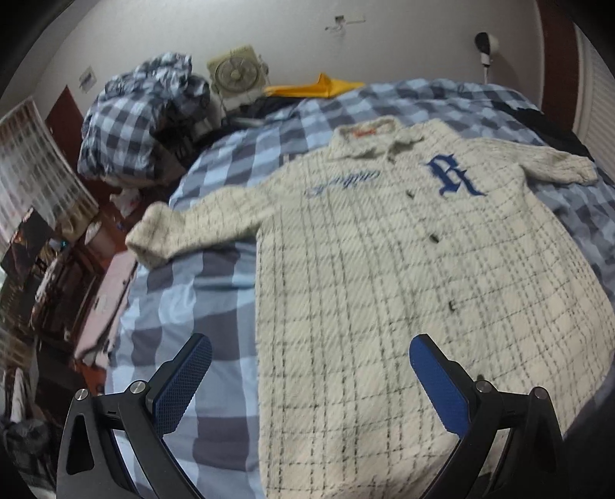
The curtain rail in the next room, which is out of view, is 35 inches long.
**Now find how far the small fan near x=236, y=73 is from the bundled checked duvet near x=142, y=115.**
About 85.1 centimetres.

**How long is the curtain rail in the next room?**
35 inches

**Estimate the distance between the camera and the bundled checked duvet near x=142, y=115.**
About 83.1 centimetres.

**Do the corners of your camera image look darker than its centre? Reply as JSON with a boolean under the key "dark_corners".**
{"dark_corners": true}

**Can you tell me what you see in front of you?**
A cream checked shirt with blue lettering is laid out on a bed with a blue and white checked cover, with my two gripper fingers in the foreground.

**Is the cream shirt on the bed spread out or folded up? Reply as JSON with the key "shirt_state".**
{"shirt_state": "spread out"}

